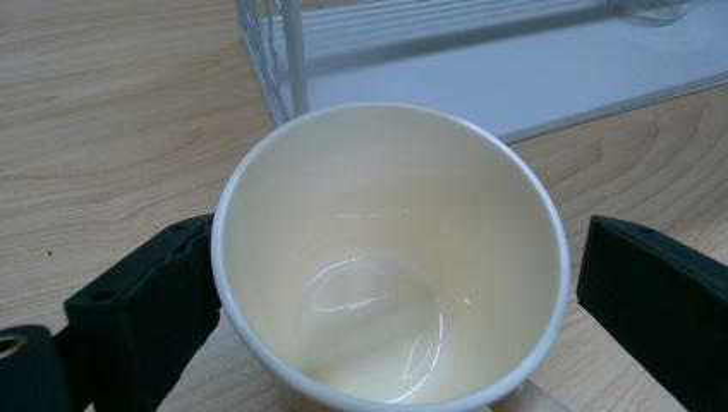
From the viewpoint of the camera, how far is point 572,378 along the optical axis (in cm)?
15.6

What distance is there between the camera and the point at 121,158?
0.203 metres

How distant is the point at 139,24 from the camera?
0.270 metres

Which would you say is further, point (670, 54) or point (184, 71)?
point (670, 54)

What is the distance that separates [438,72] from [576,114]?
0.287 feet

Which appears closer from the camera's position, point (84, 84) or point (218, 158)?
point (218, 158)

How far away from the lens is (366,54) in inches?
9.59

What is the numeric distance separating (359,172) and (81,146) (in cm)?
18.3

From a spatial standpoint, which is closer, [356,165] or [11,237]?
[356,165]

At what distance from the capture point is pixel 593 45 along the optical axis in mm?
266

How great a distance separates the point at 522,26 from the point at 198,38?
0.236 meters

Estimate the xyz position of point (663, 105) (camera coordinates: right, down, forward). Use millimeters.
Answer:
(210, -71, 260)

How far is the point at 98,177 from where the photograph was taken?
195 millimetres

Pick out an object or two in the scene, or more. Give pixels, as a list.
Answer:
- cream ceramic cup (390, 258)

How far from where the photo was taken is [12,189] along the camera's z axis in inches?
7.36

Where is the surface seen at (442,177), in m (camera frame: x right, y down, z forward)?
(0.023, -0.008, 0.110)

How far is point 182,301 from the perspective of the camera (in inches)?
2.82

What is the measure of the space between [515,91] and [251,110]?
16.5 centimetres
